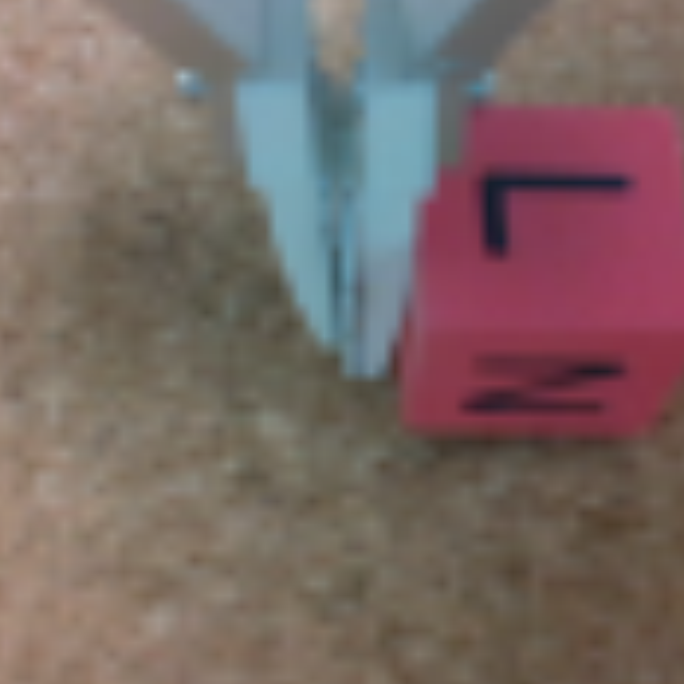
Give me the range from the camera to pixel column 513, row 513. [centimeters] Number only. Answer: 17.7
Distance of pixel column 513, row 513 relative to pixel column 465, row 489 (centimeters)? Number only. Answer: 0.8
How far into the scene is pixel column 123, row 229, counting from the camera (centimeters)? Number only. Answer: 20.7
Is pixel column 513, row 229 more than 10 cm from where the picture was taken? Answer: yes
